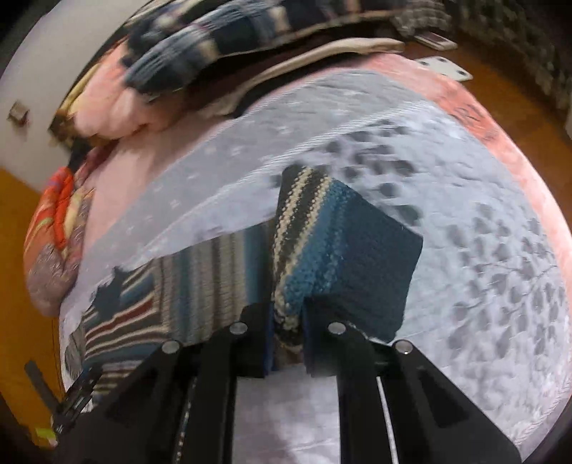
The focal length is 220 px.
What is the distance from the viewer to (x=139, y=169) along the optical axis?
1.623 feet

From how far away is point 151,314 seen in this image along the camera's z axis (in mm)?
260

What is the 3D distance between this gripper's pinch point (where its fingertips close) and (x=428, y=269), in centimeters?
13.3

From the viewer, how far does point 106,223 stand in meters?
0.491

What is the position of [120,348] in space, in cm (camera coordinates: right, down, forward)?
(-30.9, 21.2, 27.7)

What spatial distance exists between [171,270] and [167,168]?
0.249m

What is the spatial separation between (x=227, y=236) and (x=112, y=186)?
66.7cm

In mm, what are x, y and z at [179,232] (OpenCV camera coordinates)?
(-164, -3, 307)

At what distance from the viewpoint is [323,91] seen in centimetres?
30.4

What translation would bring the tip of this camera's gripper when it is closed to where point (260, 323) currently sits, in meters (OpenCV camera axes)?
(-0.011, -0.002, -0.050)

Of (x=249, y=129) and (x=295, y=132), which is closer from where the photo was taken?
(x=295, y=132)

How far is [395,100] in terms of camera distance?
24.7 centimetres

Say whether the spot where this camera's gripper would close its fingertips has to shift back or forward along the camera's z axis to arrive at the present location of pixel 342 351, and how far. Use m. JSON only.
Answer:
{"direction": "back", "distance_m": 0.065}

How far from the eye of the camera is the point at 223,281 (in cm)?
23.0

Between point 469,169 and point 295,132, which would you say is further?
point 295,132

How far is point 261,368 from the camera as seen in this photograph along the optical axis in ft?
0.200

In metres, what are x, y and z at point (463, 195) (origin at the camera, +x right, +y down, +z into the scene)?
(0.186, -0.041, 0.173)

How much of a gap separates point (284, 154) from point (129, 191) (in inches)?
18.63

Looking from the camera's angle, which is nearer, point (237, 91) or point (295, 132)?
point (295, 132)

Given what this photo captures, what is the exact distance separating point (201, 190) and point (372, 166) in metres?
0.247

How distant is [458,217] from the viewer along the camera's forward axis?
0.557ft

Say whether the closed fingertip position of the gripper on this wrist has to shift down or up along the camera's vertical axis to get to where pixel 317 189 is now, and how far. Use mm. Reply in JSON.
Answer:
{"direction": "up", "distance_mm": 66}

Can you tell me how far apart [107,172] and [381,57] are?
1.065 m

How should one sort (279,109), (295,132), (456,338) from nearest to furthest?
(456,338) < (295,132) < (279,109)

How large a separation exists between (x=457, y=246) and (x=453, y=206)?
4.3cm

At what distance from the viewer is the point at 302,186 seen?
0.148 m

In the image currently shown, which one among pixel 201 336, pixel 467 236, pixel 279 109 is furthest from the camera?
pixel 279 109
